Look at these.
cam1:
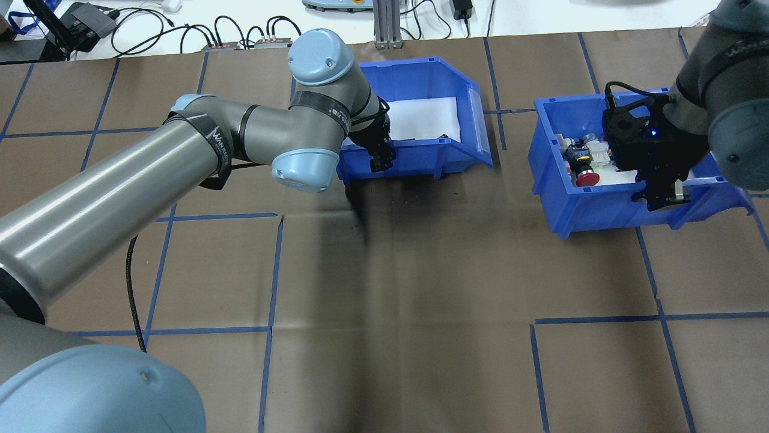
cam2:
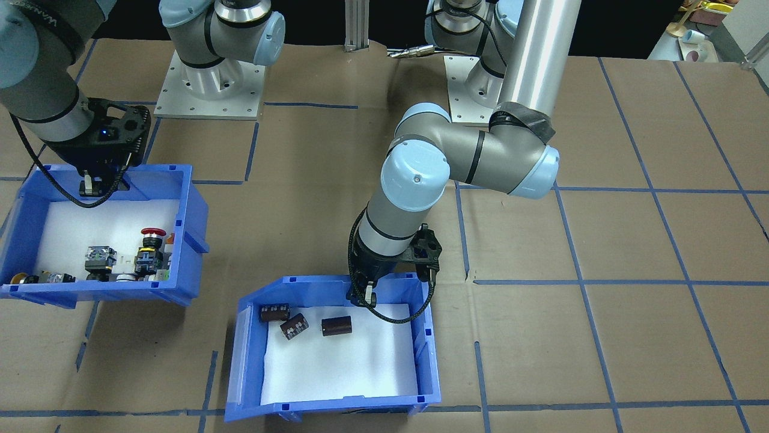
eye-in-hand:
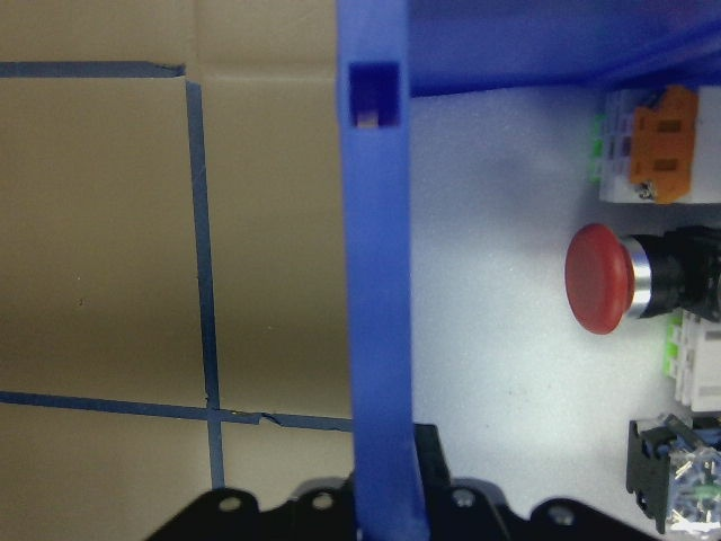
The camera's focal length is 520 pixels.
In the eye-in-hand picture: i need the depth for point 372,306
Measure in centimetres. 10.1 cm
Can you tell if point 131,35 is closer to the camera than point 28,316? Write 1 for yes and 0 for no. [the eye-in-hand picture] 1
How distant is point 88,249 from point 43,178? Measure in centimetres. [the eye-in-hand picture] 5.7 cm
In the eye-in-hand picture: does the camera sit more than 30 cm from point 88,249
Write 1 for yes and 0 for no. 1
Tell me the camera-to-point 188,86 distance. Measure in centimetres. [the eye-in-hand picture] 33.4 cm
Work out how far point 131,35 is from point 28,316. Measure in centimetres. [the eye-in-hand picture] 21.6 cm
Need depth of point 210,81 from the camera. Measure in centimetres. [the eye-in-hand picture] 33.2 cm
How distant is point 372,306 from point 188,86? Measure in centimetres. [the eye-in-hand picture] 28.8 cm
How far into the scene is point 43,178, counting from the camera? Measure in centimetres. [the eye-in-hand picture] 36.0 cm
